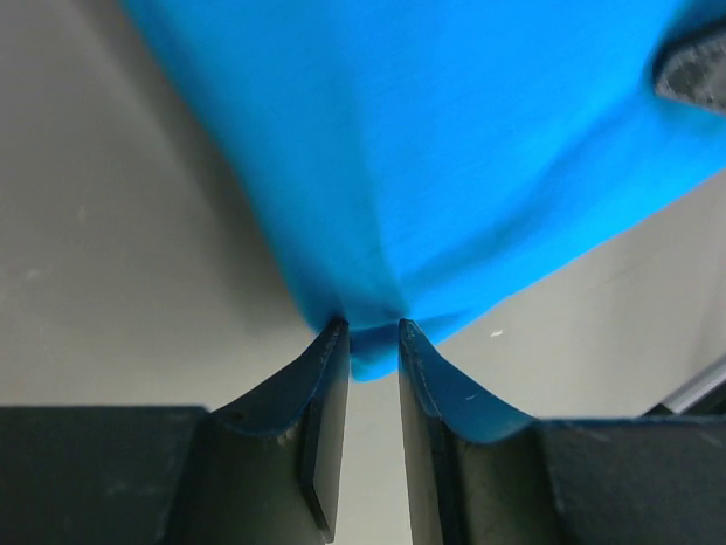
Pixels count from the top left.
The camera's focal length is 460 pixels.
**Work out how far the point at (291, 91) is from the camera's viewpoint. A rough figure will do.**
Around 0.10 metres

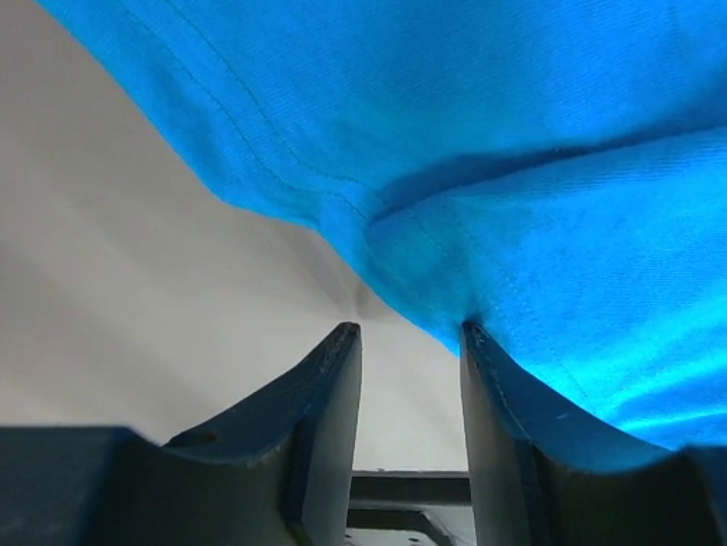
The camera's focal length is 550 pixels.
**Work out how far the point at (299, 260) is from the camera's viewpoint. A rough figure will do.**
Around 0.14 metres

